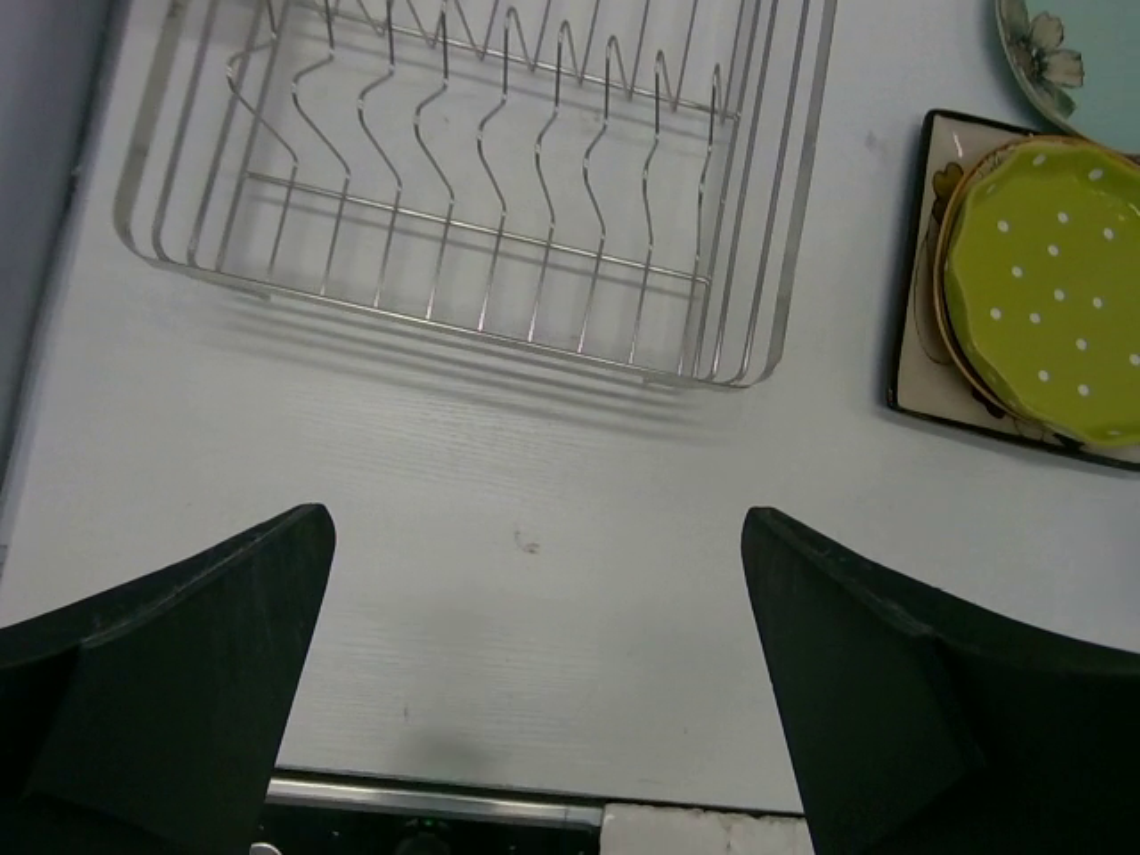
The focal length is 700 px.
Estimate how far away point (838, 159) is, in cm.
46.3
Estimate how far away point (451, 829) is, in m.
0.39
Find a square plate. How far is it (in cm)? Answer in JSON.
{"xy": [928, 390], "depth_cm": 43.4}
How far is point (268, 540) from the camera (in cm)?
11.9
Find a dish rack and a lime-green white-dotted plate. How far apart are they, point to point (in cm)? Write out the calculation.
Dish rack: pixel (544, 179), depth: about 43.5 cm
Lime-green white-dotted plate: pixel (1042, 262), depth: about 43.0 cm
Gap in the image plane: about 31.6 cm
Depth gap = 43.5 - 43.0 = 0.5 cm
Total distance = sqrt(gap in the image plane^2 + depth gap^2) = sqrt(31.6^2 + 0.5^2) = 31.6 cm
